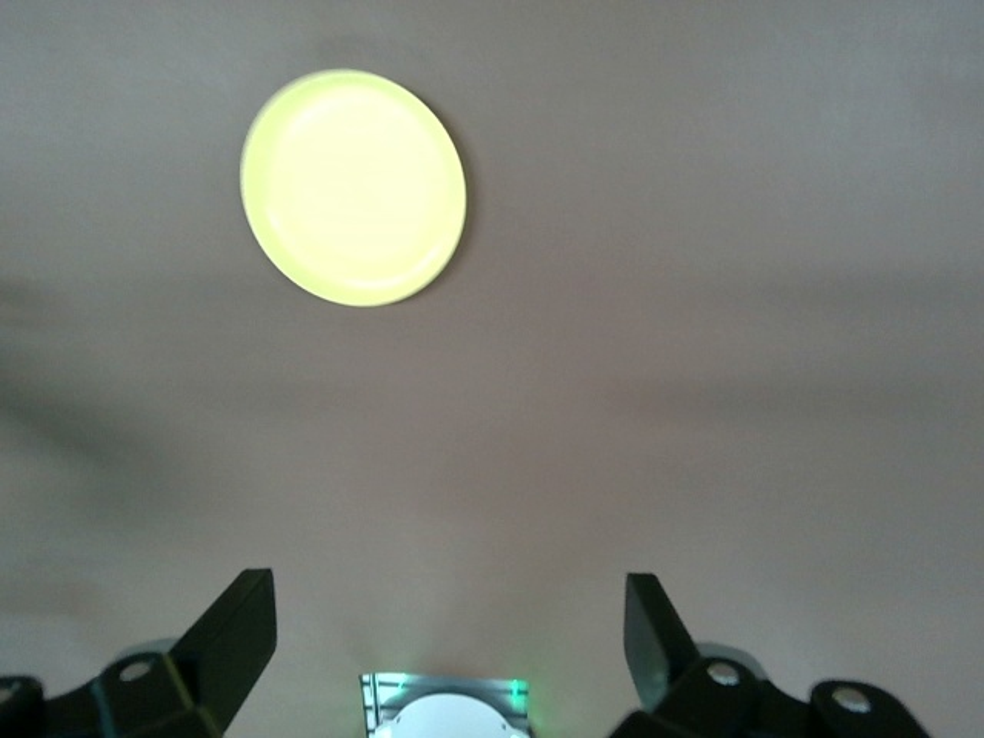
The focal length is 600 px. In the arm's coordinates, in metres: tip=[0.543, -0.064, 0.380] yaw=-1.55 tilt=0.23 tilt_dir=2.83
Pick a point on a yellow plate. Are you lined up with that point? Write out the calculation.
Yellow plate: at (349, 169)
Spot straight below the gripper: (510, 297)
Offset right in the image ≈ -0.133 m
Offset up in the image ≈ 0.109 m
Image right, in the arm's axes = (cos(yaw), sin(yaw)) = (cos(-1.55), sin(-1.55)) = (0.021, -1.000)
Image up, in the arm's axes = (-sin(yaw), cos(yaw)) = (1.000, 0.021)
Move = offset right * image right + offset up * image up = -0.133 * (0.021, -1.000) + 0.109 * (1.000, 0.021) = (0.106, 0.135) m
Target = tip + move = (0.543, -0.064) + (0.106, 0.135) = (0.649, 0.071) m
Distance to move = sqrt(0.106^2 + 0.135^2) = 0.172 m
Lined up (within 0.02 m)? 0.172 >= 0.02, so no
